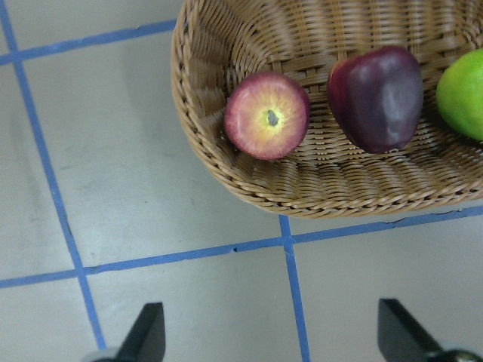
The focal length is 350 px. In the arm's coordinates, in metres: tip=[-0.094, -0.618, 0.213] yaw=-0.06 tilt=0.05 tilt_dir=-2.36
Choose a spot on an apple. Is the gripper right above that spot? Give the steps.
Apple: pixel (267, 113)
Where the gripper would land: (262, 207)
Offset right in the picture ≈ 0.004 m
Offset up in the picture ≈ 0.094 m
Picture right, in the arm's axes = (cos(yaw), sin(yaw)) = (cos(-0.06), sin(-0.06)) = (0.998, -0.060)
Picture up, in the arm's axes = (-sin(yaw), cos(yaw)) = (0.060, 0.998)
Move = offset right * picture right + offset up * picture up = 0.004 * (0.998, -0.060) + 0.094 * (0.060, 0.998) = (0.010, 0.094) m
Target = tip + move = (-0.094, -0.618) + (0.010, 0.094) = (-0.084, -0.524) m
Length of the move = sqrt(0.010^2 + 0.094^2) = 0.095 m
Lined up (within 0.02 m)? 0.095 >= 0.02, so no
